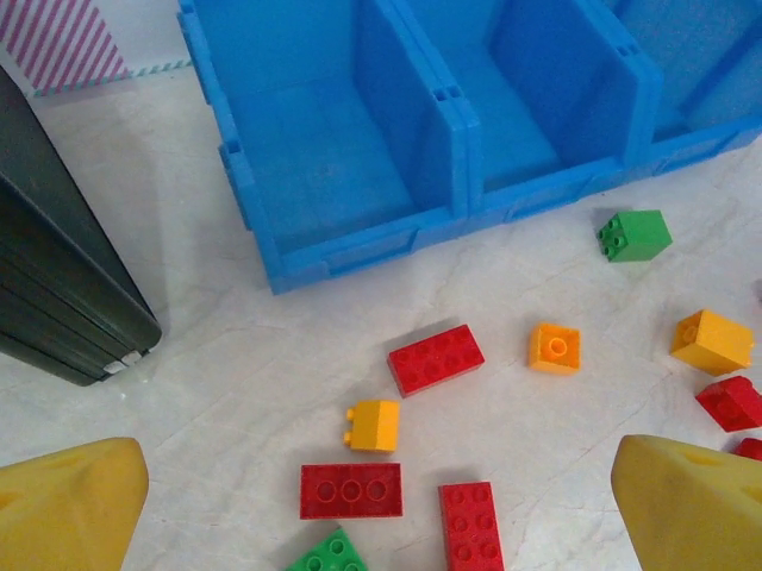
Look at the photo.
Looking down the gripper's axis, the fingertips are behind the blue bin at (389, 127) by 358 millimetres.
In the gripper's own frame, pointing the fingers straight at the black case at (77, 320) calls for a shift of 161 millimetres to the left and 54 millimetres down.
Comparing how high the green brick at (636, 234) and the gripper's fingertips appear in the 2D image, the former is higher.
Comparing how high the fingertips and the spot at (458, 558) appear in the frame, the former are higher.
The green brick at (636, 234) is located 361 millimetres from the end effector's fingertips.
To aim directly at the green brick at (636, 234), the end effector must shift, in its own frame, down.
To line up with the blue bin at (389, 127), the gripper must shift right.
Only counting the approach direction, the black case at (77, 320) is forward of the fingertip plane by 150 millimetres.
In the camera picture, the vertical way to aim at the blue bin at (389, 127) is up.
